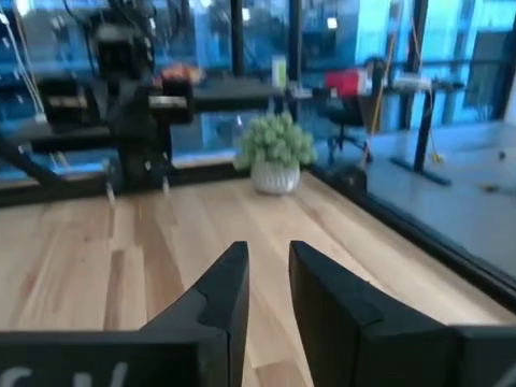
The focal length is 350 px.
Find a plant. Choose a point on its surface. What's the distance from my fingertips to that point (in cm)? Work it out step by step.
Where the fingertips would meet: at (274, 252), depth ≈ 10.9 cm
Plant: at (274, 143), depth ≈ 59.7 cm
Ahead = object depth − fingertip depth = 59.7 − 10.9 = 48.8 cm
Right of the fingertips ≈ 4.8 cm
Down from the fingertips ≈ -10.4 cm
Total distance = √(ahead² + right² + down²) = √(48.8² + 4.8² + (-10.4)²) = 50.1 cm
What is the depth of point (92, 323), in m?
0.357
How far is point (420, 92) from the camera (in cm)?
263.5
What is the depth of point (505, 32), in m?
4.055
